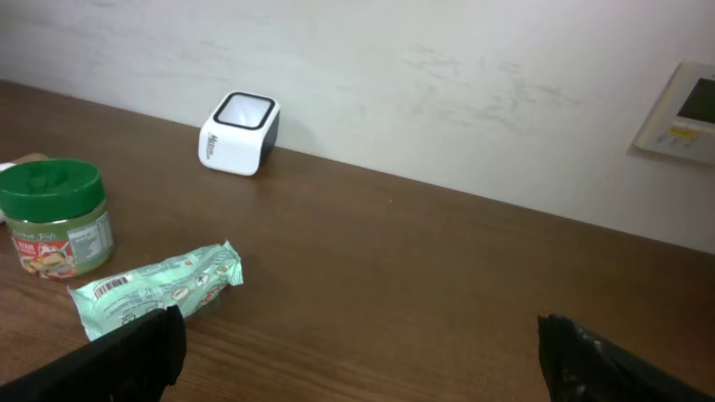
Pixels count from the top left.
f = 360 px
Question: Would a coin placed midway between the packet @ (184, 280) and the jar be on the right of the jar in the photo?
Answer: yes

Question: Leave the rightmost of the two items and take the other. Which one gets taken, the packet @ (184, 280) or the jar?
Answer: the jar

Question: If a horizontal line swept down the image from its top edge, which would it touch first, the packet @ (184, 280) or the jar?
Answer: the jar

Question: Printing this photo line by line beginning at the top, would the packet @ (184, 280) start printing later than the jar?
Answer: yes

